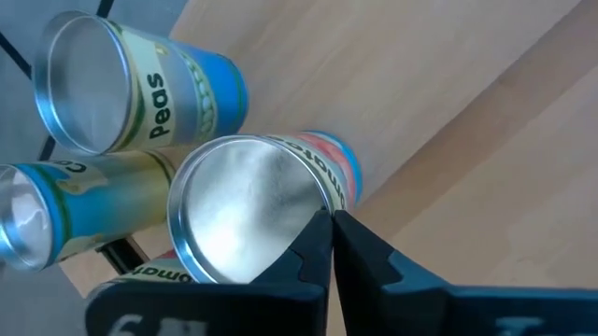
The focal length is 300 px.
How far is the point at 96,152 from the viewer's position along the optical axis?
14.9 centimetres

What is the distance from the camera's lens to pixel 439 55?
0.17m

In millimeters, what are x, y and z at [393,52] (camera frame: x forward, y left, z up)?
(178, -55, 70)

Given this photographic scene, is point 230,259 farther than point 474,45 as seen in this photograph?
No

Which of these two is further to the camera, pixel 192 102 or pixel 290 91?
pixel 290 91

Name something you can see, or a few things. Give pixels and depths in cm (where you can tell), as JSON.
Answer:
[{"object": "shelf", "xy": [448, 121]}, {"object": "tomato can", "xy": [257, 214], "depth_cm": 13.0}]

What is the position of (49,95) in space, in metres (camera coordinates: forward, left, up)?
(0.153, 0.129, 0.039)

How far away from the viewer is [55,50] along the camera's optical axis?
5.82 inches

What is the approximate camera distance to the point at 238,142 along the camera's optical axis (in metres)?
0.13

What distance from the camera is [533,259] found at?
0.21 m

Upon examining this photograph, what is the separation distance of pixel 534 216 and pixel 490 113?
0.248 feet

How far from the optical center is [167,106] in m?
0.15

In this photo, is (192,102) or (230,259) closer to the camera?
(230,259)

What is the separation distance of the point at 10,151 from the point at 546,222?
2.82 meters

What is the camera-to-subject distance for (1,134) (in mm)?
2037

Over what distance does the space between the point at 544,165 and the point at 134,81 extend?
24.3 centimetres

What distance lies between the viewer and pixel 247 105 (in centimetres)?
21.9

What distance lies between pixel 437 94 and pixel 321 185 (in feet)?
0.34
